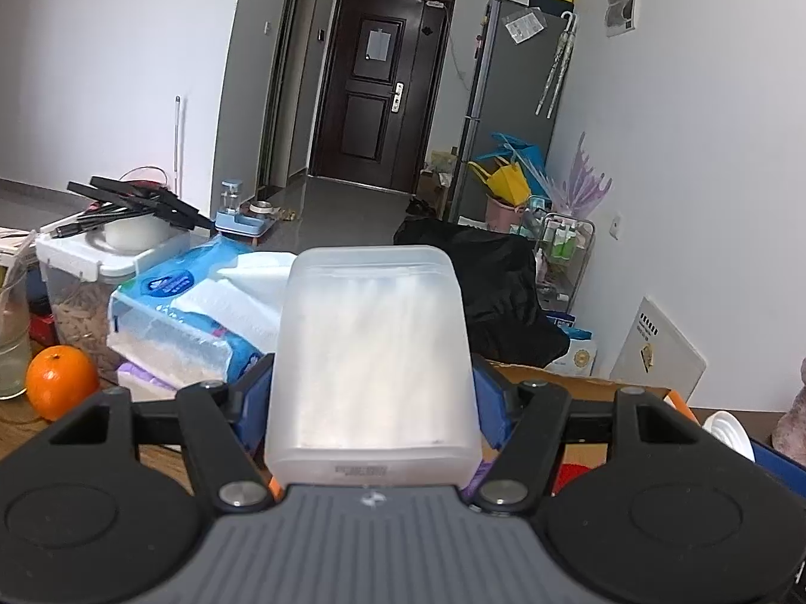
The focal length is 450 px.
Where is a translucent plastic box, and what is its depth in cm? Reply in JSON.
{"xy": [372, 385], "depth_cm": 11.4}
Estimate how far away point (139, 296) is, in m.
0.257
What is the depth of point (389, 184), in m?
4.636
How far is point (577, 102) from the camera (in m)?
2.267
